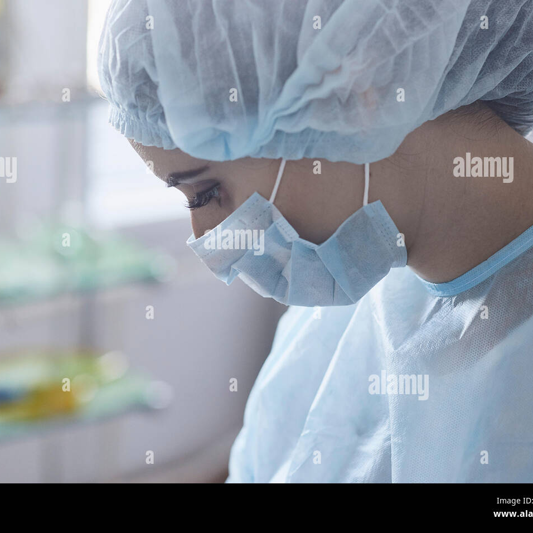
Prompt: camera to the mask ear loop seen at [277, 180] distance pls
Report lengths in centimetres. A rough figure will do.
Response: Around 61 cm

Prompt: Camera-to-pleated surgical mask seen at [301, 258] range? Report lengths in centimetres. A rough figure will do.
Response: Around 63 cm

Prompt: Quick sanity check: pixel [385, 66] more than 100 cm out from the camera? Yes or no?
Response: No

